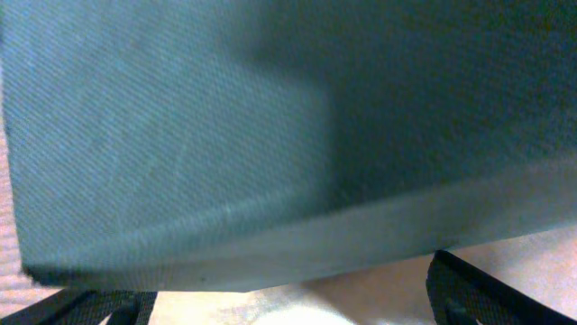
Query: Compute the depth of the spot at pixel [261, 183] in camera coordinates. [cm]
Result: Approx. 4.6 centimetres
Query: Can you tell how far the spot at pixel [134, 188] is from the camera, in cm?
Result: Approx. 4.9 centimetres
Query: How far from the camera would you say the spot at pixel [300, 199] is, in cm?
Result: Approx. 4.5 centimetres
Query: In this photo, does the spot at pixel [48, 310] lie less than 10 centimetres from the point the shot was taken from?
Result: Yep
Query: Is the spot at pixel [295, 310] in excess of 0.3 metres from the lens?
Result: Nope
